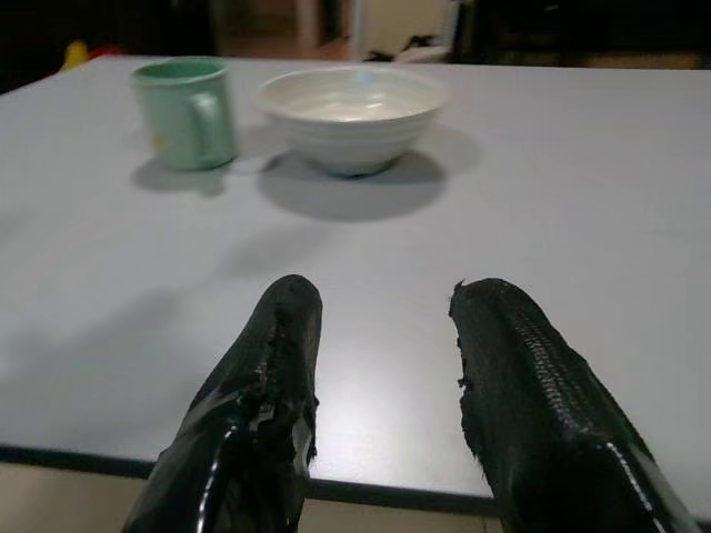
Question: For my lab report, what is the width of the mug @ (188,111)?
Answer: About 7.1 centimeters.

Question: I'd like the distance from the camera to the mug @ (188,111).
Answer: About 36.7 centimeters.

